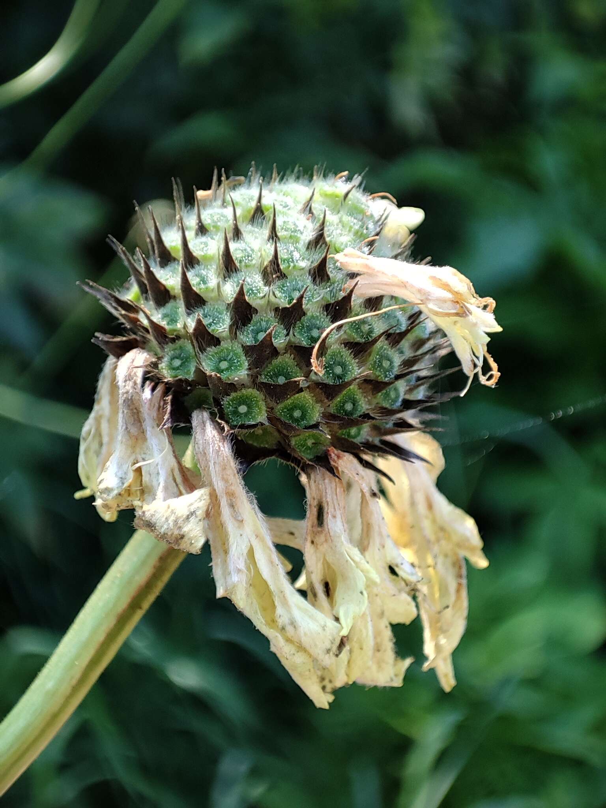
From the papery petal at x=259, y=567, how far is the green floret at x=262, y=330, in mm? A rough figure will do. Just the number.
19
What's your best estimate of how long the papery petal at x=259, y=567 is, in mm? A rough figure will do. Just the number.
26
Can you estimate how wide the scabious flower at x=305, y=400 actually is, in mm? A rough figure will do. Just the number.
36
